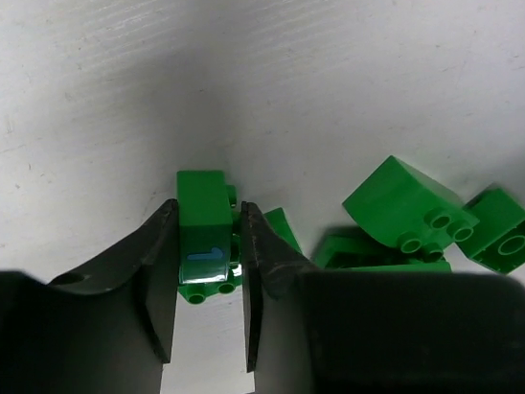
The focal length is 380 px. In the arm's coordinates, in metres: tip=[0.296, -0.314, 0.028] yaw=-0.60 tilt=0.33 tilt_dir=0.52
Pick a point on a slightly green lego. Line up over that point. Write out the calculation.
Slightly green lego: at (206, 199)
Where the gripper would land: (212, 209)
Offset right in the image ≈ -0.002 m
Offset up in the image ≈ 0.008 m
Image right, in the arm's axes = (cos(yaw), sin(yaw)) = (cos(-0.60), sin(-0.60)) = (0.825, -0.565)
Image up, in the arm's axes = (-sin(yaw), cos(yaw)) = (0.565, 0.825)
Move = offset right · image right + offset up · image up = -0.002 · (0.825, -0.565) + 0.008 · (0.565, 0.825) = (0.003, 0.008) m
Target = tip + move = (0.296, -0.314) + (0.003, 0.008) = (0.299, -0.306) m
Length of the move = √(0.003² + 0.008²) = 0.009 m
Lined up before moving (within 0.02 m)? 0.009 < 0.02, so yes
